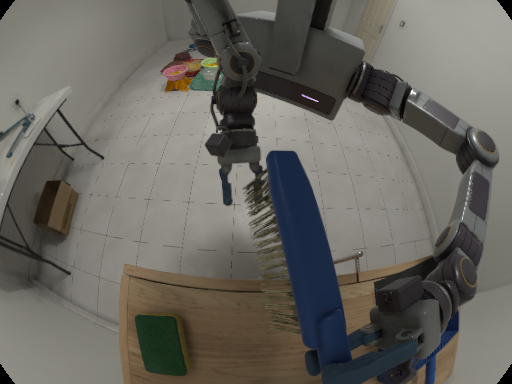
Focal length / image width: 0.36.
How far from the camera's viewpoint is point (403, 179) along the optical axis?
1.431 m

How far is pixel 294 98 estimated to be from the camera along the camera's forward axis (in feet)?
1.357

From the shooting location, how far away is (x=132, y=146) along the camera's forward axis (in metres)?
1.328

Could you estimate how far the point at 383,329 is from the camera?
0.351ft

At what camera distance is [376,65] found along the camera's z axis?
1818 mm

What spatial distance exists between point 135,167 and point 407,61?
2.991m

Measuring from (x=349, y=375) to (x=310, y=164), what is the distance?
140.1 cm

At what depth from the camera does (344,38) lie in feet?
0.849

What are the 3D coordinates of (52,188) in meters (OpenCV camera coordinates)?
(-1.762, -0.030, 0.906)

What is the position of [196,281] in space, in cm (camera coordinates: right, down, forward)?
(-8.9, 13.4, 24.6)

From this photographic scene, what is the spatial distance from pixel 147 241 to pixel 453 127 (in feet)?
4.557

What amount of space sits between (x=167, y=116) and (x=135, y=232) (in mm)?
1098

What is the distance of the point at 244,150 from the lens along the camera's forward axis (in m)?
0.299

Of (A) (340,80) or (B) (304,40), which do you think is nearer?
(B) (304,40)

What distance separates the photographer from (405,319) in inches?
3.39

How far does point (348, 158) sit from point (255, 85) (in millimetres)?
1303

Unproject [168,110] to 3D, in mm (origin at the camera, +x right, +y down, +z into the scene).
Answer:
(-856, -797, 1558)

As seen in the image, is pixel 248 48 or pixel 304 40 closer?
pixel 248 48

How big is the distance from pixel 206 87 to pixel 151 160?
1009 mm

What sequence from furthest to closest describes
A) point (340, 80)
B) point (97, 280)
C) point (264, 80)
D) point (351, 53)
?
point (97, 280), point (264, 80), point (340, 80), point (351, 53)

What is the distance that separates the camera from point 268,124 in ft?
5.060

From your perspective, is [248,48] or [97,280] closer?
[248,48]

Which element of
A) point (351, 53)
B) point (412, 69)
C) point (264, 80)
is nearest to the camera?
point (351, 53)
